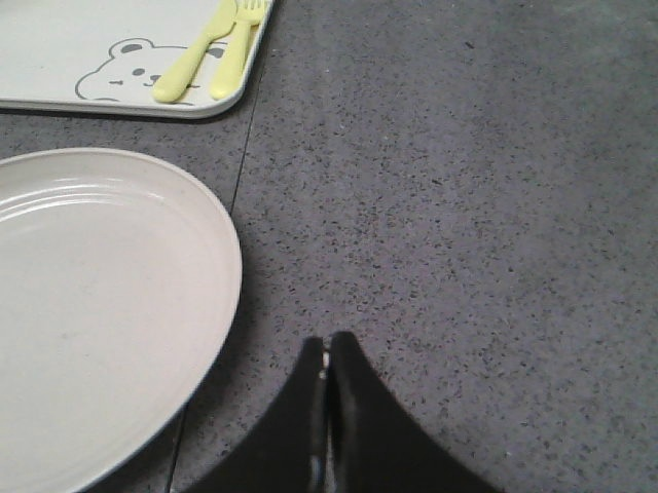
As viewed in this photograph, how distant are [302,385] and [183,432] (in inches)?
5.88

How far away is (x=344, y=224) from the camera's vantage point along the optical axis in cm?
29.4

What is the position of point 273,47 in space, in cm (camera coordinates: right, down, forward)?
(-4.4, -15.8, 42.9)

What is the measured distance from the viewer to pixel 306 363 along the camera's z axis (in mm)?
98

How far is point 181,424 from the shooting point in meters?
0.217

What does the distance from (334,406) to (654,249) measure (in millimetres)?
266

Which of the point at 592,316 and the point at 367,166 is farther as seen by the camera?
the point at 367,166

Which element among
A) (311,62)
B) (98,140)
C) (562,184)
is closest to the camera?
(562,184)

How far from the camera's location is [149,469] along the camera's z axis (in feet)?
0.674

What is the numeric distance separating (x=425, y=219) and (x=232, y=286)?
12.4 cm

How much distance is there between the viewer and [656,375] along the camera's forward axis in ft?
0.762

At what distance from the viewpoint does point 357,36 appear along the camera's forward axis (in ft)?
1.458

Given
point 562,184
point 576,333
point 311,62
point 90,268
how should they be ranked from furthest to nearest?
point 311,62 > point 562,184 > point 90,268 > point 576,333

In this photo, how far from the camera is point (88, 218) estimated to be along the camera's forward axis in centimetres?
29.1

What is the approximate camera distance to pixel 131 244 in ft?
0.917

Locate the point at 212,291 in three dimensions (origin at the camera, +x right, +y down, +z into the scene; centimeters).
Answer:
(-5.6, 2.8, 24.9)

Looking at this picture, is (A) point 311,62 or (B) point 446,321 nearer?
(B) point 446,321

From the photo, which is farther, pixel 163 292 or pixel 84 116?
pixel 84 116

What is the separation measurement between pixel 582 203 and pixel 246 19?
31.0cm

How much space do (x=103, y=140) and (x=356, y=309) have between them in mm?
215

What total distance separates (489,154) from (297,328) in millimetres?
181

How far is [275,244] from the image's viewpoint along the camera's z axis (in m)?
0.285

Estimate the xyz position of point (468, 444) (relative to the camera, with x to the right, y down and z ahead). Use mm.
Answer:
(59, 87, 212)
